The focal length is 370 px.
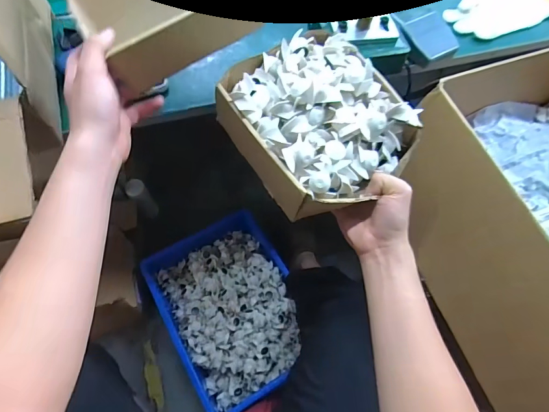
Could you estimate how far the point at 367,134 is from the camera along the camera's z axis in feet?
1.43

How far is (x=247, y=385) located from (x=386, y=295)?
655 mm

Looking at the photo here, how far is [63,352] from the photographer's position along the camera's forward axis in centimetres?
32.4

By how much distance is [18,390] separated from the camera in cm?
29.0

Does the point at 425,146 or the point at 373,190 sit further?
the point at 425,146

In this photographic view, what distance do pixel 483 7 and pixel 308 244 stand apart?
2.513ft

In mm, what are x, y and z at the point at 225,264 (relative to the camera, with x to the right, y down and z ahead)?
(-141, 168, 1058)

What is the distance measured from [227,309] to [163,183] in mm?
494

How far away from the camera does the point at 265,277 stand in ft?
3.31

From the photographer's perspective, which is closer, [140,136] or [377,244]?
[377,244]

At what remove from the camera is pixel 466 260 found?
1.760ft

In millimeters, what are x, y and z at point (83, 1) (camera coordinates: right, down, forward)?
(-270, -289, 520)

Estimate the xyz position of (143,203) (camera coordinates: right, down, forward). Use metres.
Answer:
(-0.432, -0.008, 1.213)

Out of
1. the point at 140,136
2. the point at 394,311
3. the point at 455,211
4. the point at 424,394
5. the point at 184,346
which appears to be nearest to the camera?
the point at 424,394

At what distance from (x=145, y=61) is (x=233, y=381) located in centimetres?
77.5

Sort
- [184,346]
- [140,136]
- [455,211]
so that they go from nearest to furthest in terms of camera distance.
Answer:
[455,211]
[184,346]
[140,136]

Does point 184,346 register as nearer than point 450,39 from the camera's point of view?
No

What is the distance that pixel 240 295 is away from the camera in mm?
988

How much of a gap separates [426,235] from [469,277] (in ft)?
0.29

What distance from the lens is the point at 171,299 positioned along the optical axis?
3.469ft

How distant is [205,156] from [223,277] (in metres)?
0.41

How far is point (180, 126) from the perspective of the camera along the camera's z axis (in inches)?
46.40

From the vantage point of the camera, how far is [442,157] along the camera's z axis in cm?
55.9
